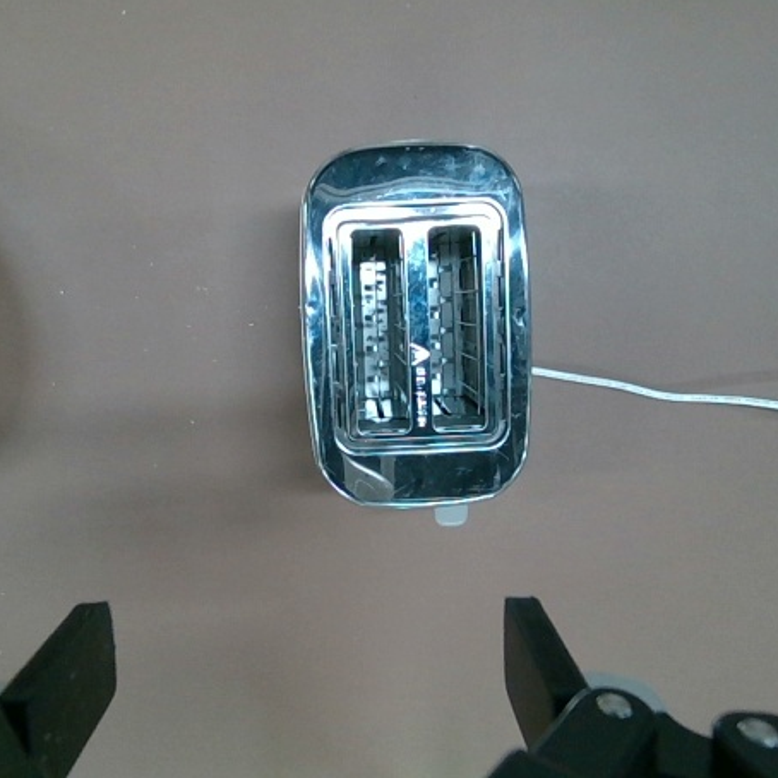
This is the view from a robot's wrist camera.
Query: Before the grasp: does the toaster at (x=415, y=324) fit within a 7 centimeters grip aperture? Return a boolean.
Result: False
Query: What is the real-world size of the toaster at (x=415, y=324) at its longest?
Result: 244 millimeters.
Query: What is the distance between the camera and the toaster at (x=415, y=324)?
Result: 450 millimeters.
